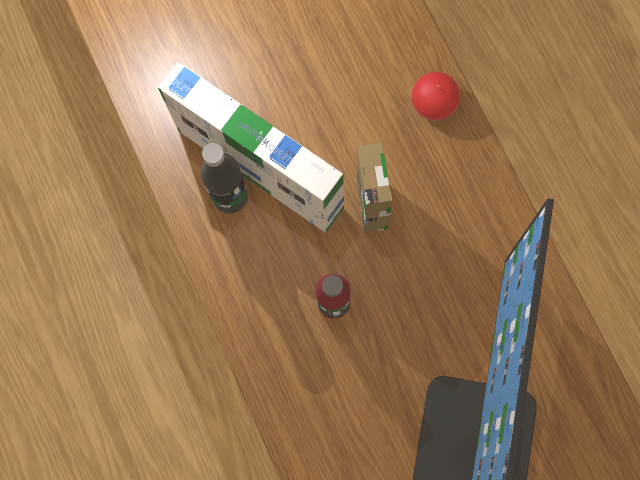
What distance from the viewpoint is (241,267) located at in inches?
68.32

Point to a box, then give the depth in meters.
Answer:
(255, 147), 1.569 meters

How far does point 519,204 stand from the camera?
1.747 meters

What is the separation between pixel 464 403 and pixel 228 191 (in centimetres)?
48.7

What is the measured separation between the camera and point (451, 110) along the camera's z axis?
68.31 inches

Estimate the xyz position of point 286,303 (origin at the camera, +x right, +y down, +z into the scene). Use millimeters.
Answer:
(-53, 101, 1720)

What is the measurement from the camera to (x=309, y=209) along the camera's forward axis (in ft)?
5.455

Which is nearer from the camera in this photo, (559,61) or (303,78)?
(303,78)

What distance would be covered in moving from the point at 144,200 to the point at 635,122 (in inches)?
45.26

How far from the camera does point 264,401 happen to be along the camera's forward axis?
5.534 ft

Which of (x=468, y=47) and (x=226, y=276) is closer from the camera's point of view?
(x=226, y=276)

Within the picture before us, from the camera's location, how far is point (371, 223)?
1.687 meters

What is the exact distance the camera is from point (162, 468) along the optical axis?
2.357m

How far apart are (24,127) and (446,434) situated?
137.3 centimetres

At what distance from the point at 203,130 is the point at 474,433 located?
24.50 inches

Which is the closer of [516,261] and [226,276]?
[516,261]

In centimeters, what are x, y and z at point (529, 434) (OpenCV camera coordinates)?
(32.1, 29.8, 165.5)

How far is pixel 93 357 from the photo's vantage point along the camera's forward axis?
7.924 feet
